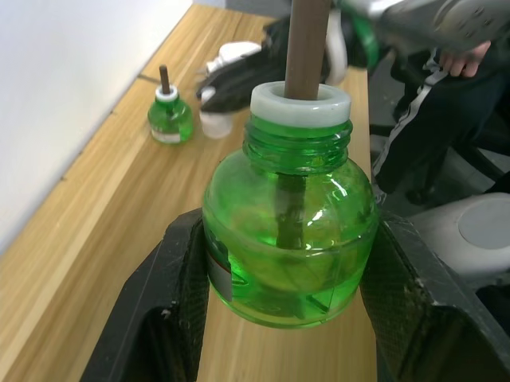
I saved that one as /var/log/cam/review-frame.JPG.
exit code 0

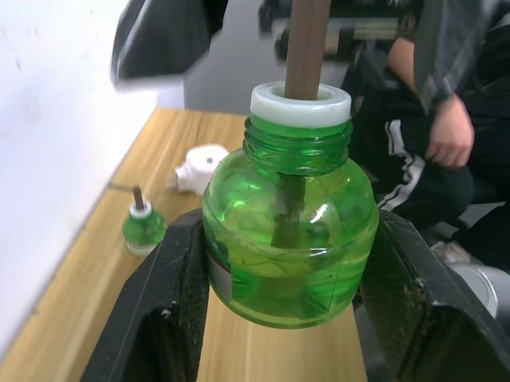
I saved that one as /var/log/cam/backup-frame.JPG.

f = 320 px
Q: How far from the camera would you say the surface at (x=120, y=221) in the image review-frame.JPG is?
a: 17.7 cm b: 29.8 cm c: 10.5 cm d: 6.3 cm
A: b
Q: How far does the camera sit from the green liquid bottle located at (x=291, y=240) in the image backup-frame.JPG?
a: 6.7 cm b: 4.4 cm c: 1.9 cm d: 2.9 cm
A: a
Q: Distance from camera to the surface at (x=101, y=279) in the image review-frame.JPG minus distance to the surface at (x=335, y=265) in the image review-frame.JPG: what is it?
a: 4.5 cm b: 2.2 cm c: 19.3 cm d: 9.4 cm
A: c
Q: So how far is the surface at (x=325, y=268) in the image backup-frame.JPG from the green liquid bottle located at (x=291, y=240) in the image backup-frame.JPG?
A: 1.1 cm
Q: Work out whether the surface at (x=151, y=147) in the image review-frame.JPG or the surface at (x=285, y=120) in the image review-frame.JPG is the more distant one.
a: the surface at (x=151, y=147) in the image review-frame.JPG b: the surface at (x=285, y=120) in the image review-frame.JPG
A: a
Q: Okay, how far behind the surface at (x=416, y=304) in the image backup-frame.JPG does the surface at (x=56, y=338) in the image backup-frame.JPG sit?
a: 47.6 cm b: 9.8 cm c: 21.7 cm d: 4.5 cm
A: c
